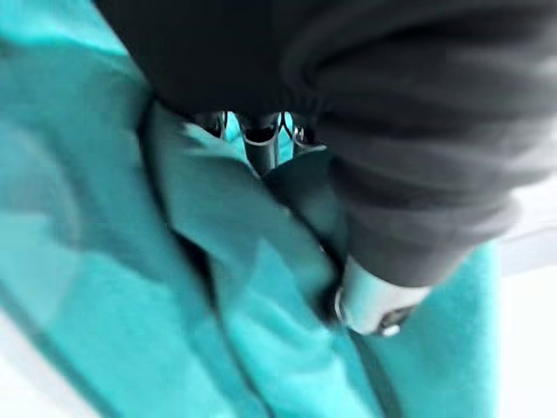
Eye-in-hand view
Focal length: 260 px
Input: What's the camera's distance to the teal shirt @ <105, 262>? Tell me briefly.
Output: The z-distance from the camera to the teal shirt @ <105, 262> is 101 millimeters.
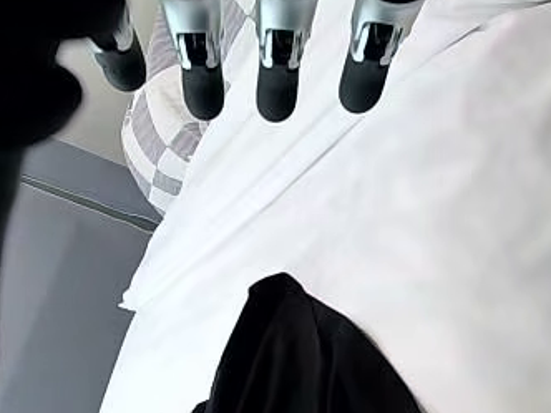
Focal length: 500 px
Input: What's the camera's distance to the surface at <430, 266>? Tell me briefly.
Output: The z-distance from the camera to the surface at <430, 266> is 274 millimeters.
